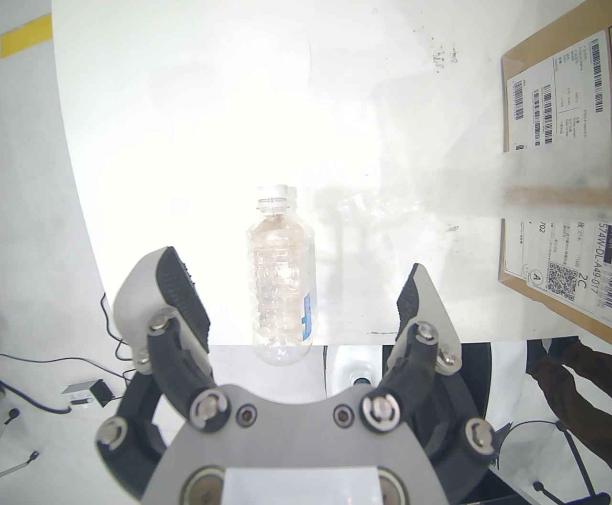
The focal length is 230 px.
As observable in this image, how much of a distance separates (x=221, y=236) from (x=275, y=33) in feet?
0.693

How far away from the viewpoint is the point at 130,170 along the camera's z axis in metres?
0.249

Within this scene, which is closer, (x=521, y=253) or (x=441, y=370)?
(x=441, y=370)

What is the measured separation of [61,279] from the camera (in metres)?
0.973

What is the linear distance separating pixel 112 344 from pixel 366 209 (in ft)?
4.356

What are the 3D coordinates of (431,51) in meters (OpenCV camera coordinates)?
(0.130, -0.197, 0.204)

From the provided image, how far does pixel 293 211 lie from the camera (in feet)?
0.823

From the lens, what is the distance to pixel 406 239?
0.252 meters

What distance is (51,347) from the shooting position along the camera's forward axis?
3.478 ft

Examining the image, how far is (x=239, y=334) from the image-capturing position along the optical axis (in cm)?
29.8

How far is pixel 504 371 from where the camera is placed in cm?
60.8

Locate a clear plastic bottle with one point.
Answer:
(282, 287)

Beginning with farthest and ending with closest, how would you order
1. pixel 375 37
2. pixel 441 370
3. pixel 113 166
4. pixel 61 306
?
1. pixel 61 306
2. pixel 113 166
3. pixel 375 37
4. pixel 441 370

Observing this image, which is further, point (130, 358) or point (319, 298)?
point (130, 358)

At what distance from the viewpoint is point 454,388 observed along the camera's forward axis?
0.072m

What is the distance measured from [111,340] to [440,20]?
4.775 feet

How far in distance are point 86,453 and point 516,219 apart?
2255mm

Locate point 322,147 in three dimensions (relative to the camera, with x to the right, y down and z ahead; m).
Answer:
(0.027, -0.113, 0.233)
